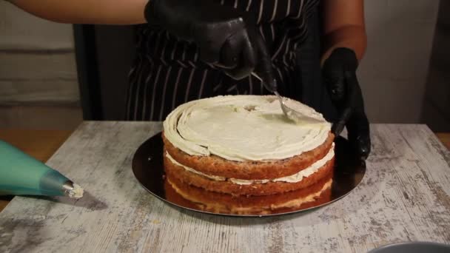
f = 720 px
In camera coordinates, the layered cake located at (247, 152) has a depth of 841 millimeters.
From the viewpoint of this photo, the round metal cake plate is 908 millimeters away.
The straight-line distance between the black latex glove located at (347, 98) and the round metal cake plate located at (156, 174) is 303 millimeters.
From where the picture was taken, the black latex glove located at (347, 98) is about 1022 millimeters away.
